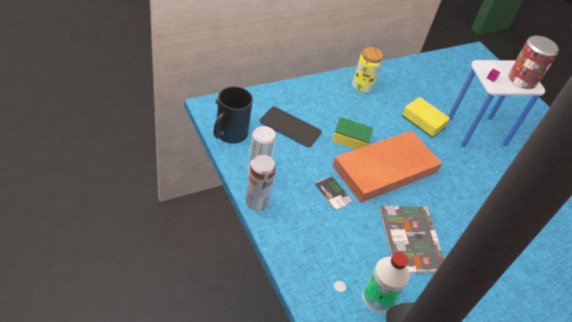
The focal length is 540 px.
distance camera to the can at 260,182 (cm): 113
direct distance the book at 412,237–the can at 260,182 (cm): 37
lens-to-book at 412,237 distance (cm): 121
